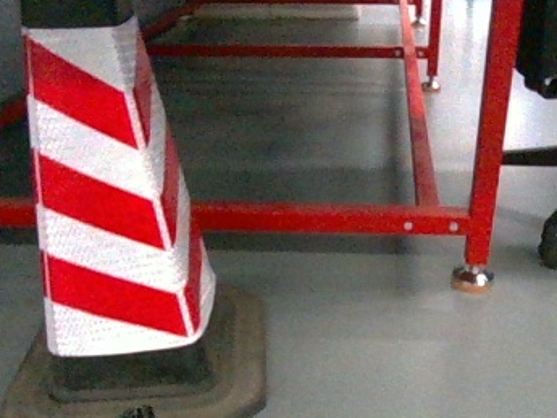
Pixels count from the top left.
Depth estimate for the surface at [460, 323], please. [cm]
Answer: 108.1 centimetres
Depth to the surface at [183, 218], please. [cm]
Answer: 92.9 centimetres
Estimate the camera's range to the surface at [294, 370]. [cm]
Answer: 99.9 centimetres
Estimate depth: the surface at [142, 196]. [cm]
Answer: 83.7 centimetres
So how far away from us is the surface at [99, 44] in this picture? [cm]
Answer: 78.2 centimetres
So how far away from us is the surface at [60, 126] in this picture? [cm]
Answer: 80.8 centimetres
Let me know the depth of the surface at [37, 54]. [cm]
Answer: 78.4 centimetres
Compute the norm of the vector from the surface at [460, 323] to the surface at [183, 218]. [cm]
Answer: 50.5 centimetres
